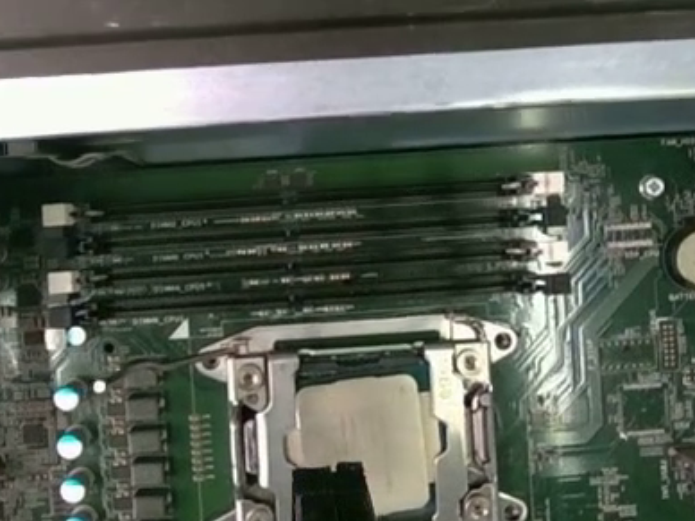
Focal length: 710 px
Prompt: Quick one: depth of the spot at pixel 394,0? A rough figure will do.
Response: 3 in.

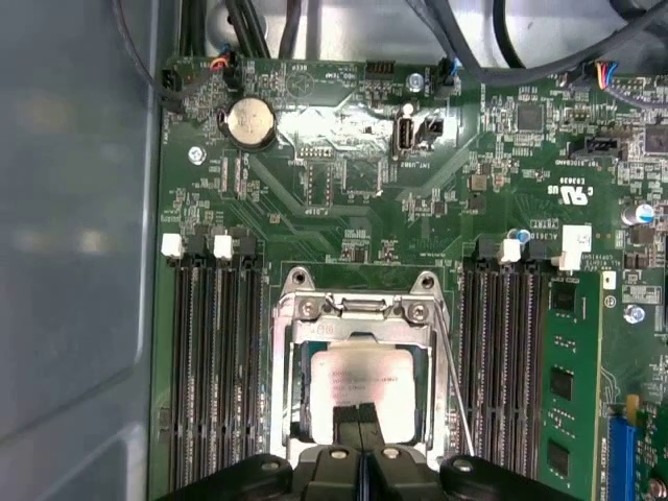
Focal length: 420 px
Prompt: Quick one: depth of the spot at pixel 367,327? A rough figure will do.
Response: 7 in.

